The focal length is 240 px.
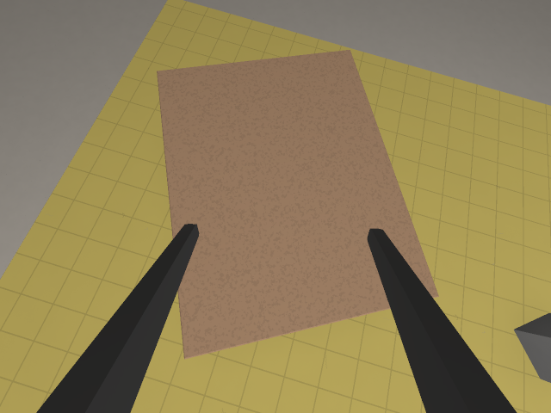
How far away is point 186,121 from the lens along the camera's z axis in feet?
0.605

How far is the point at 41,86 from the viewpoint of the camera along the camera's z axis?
1.285 m

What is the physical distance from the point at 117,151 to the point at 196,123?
122 millimetres

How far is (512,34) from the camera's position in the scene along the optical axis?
161.6 centimetres

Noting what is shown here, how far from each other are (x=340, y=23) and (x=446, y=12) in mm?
772

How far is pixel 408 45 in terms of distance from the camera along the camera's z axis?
1532 mm

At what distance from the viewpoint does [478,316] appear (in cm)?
22.7

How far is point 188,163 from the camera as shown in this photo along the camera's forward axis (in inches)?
6.90

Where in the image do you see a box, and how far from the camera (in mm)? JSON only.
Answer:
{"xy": [278, 197], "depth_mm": 173}

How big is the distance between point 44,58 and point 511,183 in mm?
2054

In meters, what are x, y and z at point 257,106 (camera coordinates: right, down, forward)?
(-0.014, -0.081, 0.192)

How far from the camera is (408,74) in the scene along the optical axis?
0.301 meters

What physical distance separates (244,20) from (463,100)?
0.296 m

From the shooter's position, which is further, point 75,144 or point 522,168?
point 75,144

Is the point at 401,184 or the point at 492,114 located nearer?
the point at 401,184

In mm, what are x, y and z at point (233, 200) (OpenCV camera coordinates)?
(-30, -4, 170)

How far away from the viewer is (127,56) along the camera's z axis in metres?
1.373

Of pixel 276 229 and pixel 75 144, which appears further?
pixel 75 144
